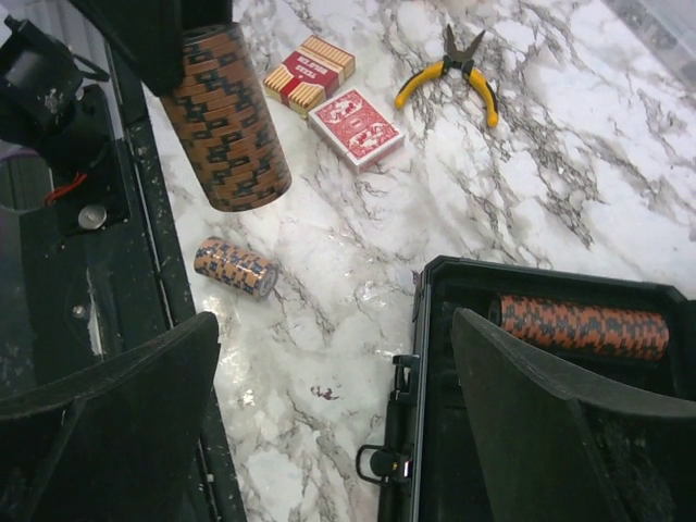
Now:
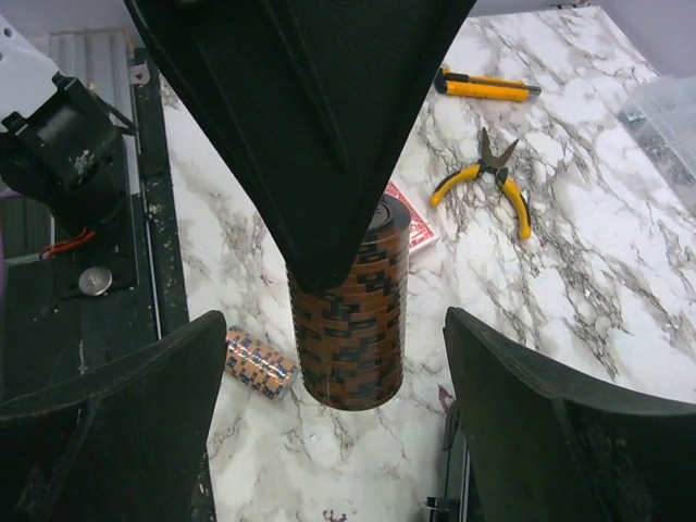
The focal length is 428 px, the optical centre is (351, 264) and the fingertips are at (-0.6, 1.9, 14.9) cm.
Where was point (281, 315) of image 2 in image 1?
[260, 227]
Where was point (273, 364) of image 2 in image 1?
[249, 263]
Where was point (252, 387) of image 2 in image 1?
[234, 287]
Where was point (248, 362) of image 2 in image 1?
[227, 263]
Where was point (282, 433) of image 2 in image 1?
[268, 327]
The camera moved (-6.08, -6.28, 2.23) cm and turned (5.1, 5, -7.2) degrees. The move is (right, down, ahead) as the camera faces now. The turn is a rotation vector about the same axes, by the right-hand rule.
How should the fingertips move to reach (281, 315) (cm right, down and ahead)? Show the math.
In image 1: (260, 227)
Lens distortion: small
Corrected for the turn = (260, 227) rotated by (-5.1, -5, 7.2) degrees = (224, 251)
Parallax in y = 251 - 315 = -64 px
Pixels from centre = 251 - 264 = -13 px
Depth = (focal length * move down - pixels from centre * move ahead) / parallax = (428 * (-6.28) - (-13) * 2.23) / (-64) = (-2687.84 - (-28.99)) / (-64) = -2658.85 / (-64) = 41.5 cm
Right of the camera = (x - centre x) * depth / focal length = (281 - 351) * 41.5 / 428 = -6.8 cm
Down from the camera = (y - centre y) * depth / focal length = (315 - 264) * 41.5 / 428 = 4.9 cm
From the fingertips = (right, down, depth) - fingertips = (-6.8, 4.9, 41.5) - (-0.6, 1.9, 14.9) = (-6.2, 3.0, 26.6) cm
Is that point where the fingertips would close? no
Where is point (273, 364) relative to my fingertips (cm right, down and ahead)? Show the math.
In image 1: (249, 263)
Lens distortion: small
Corrected for the turn = (249, 263) rotated by (-5.1, -5, 7.2) degrees = (207, 286)
Parallax in y = 286 - 364 = -78 px
Pixels from centre = 286 - 264 = 22 px
Depth = (focal length * move down - pixels from centre * move ahead) / parallax = (428 * (-6.28) - 22 * 2.23) / (-78) = (-2687.84 - 49.06) / (-78) = -2736.9 / (-78) = 35.1 cm
Right of the camera = (x - centre x) * depth / focal length = (273 - 351) * 35.1 / 428 = -6.4 cm
Down from the camera = (y - centre y) * depth / focal length = (364 - 264) * 35.1 / 428 = 8.2 cm
From the fingertips = (right, down, depth) - fingertips = (-6.4, 8.2, 35.1) - (-0.6, 1.9, 14.9) = (-5.8, 6.3, 20.2) cm
Is that point where the fingertips would close? no
